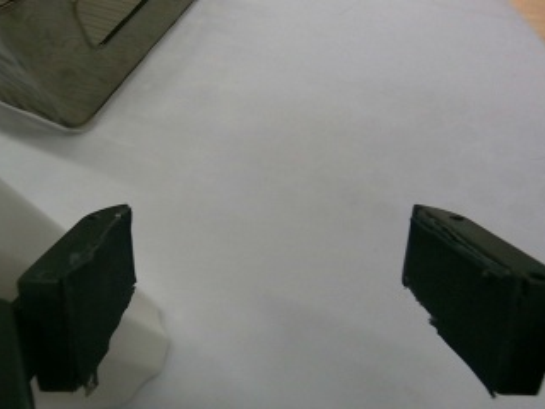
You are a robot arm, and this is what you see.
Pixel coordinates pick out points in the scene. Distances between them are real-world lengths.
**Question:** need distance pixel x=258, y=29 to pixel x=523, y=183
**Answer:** Approximately 17.6 cm.

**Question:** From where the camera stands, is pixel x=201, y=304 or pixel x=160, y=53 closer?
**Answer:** Pixel x=201, y=304.

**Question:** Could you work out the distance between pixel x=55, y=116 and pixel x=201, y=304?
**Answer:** Approximately 13.6 cm.

